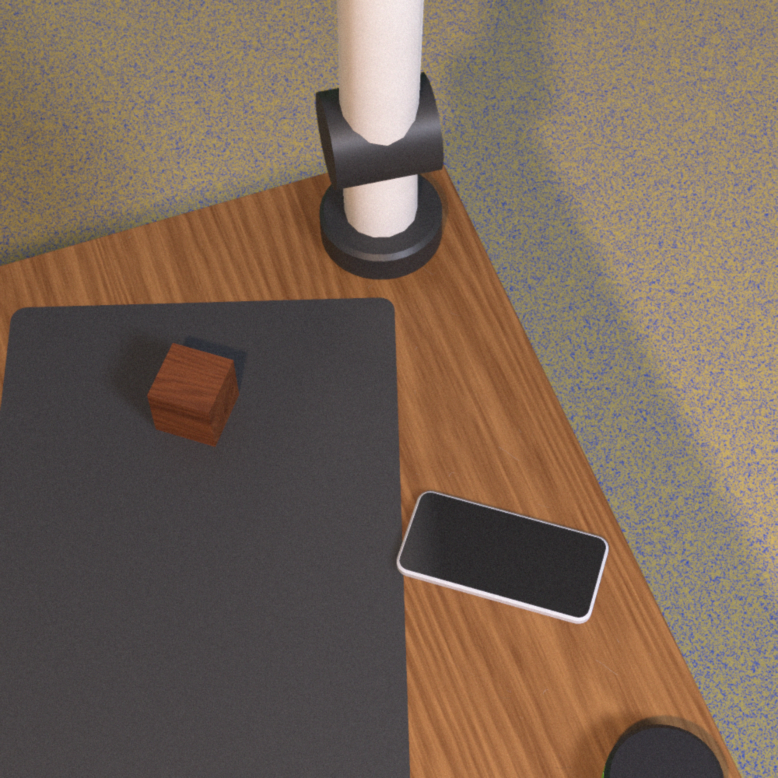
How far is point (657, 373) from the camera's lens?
2.357 m

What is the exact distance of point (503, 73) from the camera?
8.722 feet

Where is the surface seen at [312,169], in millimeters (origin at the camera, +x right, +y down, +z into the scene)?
(-118, -337, 2560)

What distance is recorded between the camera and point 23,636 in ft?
4.158

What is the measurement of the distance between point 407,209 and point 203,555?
1.115 feet

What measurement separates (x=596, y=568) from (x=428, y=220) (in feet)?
1.122

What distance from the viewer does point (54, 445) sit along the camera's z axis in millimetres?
1356

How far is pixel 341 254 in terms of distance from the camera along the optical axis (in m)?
1.423

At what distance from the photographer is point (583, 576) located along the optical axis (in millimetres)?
1279

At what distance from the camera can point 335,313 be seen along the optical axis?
55.95 inches

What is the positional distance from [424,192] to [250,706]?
475 millimetres

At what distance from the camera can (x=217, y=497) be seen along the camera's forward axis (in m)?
1.329

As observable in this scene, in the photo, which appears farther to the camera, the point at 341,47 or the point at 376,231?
the point at 376,231

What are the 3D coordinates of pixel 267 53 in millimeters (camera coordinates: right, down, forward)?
(-196, -541, 2688)

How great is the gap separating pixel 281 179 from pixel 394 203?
118.8cm

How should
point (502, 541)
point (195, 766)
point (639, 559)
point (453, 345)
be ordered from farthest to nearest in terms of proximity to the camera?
point (639, 559) > point (453, 345) > point (502, 541) > point (195, 766)

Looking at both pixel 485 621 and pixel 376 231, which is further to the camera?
pixel 376 231
